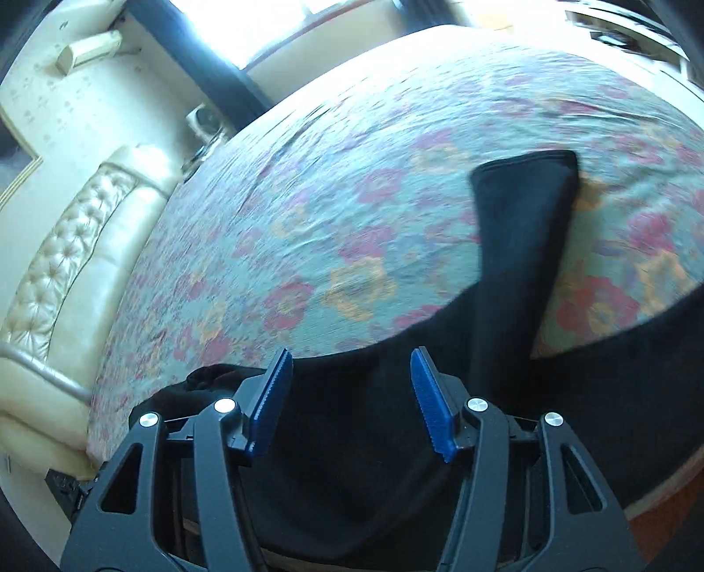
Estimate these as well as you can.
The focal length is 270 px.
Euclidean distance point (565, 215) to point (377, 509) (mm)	273
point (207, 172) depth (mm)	1177
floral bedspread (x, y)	(352, 198)
